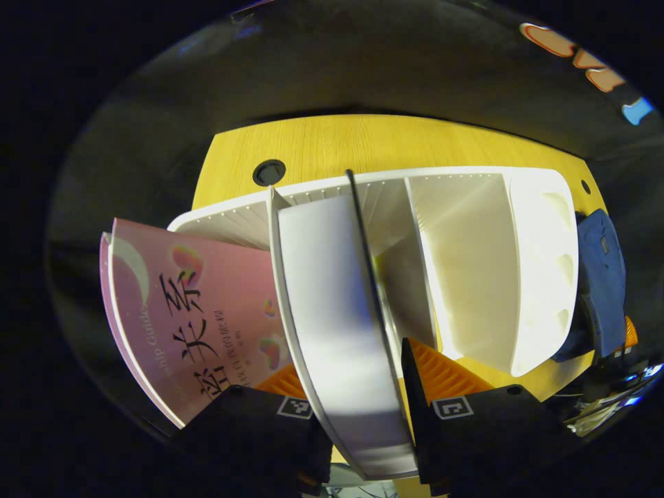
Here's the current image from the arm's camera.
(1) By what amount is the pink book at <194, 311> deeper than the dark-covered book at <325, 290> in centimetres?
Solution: 2.2
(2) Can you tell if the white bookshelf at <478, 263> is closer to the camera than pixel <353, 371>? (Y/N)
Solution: N
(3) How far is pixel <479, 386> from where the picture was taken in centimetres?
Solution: 6.5
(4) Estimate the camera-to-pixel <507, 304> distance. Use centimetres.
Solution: 14.3
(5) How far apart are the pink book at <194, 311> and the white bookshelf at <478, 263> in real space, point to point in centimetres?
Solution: 23.9
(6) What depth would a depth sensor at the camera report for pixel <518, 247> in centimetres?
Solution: 12.6
